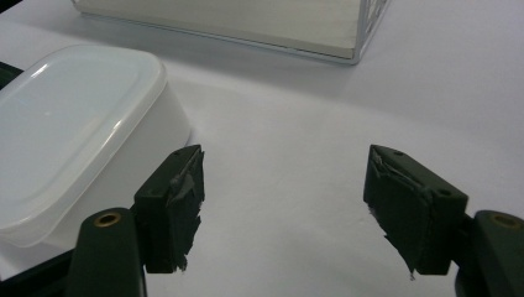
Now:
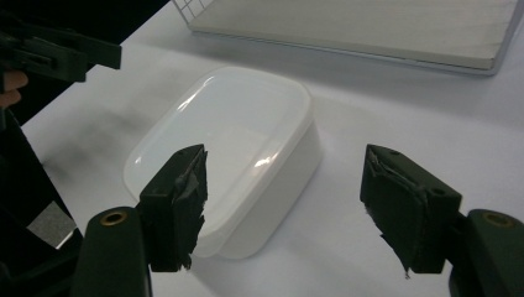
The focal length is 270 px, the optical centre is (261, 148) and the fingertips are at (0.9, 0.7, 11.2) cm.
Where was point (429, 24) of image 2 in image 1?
[306, 17]
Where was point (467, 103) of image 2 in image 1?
[334, 88]
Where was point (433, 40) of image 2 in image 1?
[308, 30]
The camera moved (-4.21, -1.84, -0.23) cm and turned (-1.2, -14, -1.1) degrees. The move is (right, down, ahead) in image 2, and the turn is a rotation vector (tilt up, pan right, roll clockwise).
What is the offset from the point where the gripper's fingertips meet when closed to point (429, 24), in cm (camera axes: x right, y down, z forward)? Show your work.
Match in image 1: (306, 17)
Lens distortion: small
Without the rotation = (306, 17) rotated by (1.2, 14, 1.1) degrees = (382, 1)
Parallax in x = 382 - 429 = -47 px
Pixels from centre = 382 - 261 = 121 px
Depth = (focal length · move right - pixels from centre · move ahead) / parallax = (270 · (-4.21) - 121 · (-0.23)) / (-47) = (-1136.7 - (-27.83)) / (-47) = -1108.87 / (-47) = 23.6 cm
Right of the camera ≈ 14.9 cm
Down from the camera ≈ -11.0 cm
From the fingertips = (right, down, depth) - fingertips = (14.9, -11.0, 23.6) - (0.9, 0.7, 11.2) = (14.0, -11.7, 12.4) cm
Between the fingers? no
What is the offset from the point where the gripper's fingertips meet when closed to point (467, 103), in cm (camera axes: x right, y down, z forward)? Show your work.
Match in image 1: (334, 88)
Lens distortion: small
Without the rotation = (334, 88) rotated by (1.2, 14, 1.1) degrees = (413, 78)
Parallax in x = 413 - 467 = -54 px
Pixels from centre = 413 - 261 = 152 px
Depth = (focal length · move right - pixels from centre · move ahead) / parallax = (270 · (-4.21) - 152 · (-0.23)) / (-54) = (-1136.7 - (-34.96)) / (-54) = -1101.74 / (-54) = 20.4 cm
Right of the camera ≈ 15.8 cm
Down from the camera ≈ -3.4 cm
From the fingertips = (right, down, depth) - fingertips = (15.8, -3.4, 20.4) - (0.9, 0.7, 11.2) = (14.9, -4.1, 9.2) cm
Between the fingers? no
